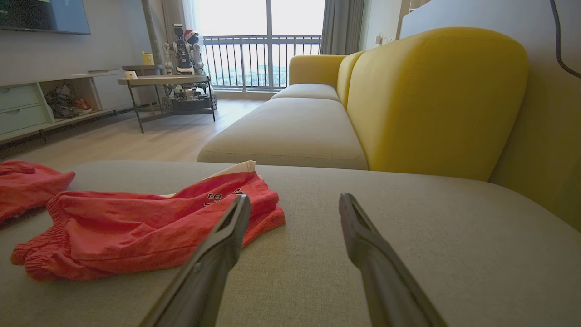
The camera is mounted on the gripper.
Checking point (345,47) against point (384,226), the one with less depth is point (384,226).
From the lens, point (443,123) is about 0.6 metres away.
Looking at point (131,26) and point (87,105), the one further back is point (131,26).
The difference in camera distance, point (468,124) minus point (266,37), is -3.1 metres.
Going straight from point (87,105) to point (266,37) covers 2.8 metres.
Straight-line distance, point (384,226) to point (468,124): 0.4 metres.
